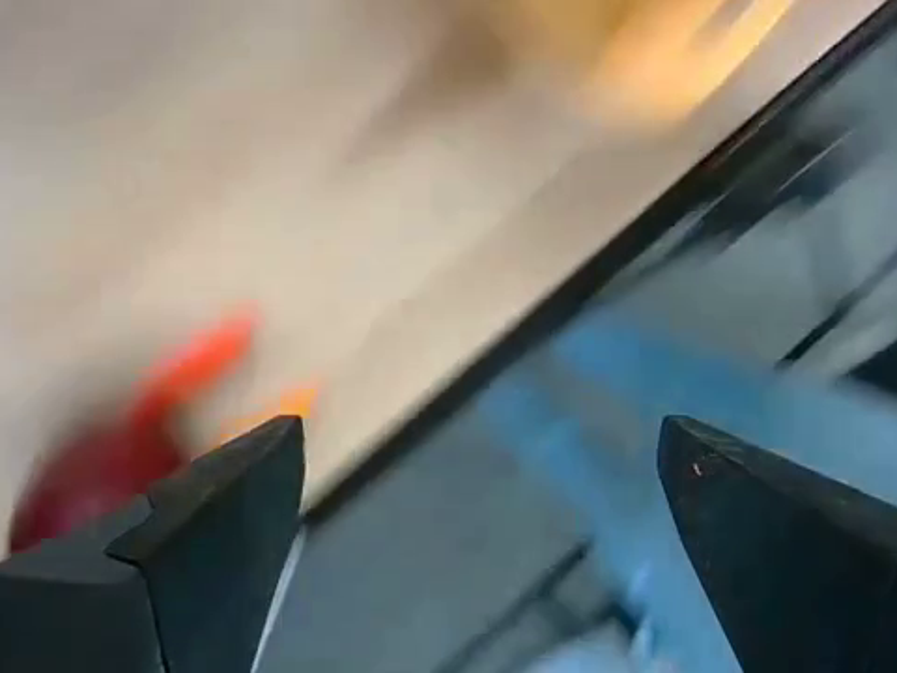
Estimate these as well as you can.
<question>Say how the jaws should travel, in their own frame, to arrive at the red fruit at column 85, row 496. Round it.</question>
<answer>14 centimetres to the left, 8 centimetres down, 10 centimetres forward.</answer>
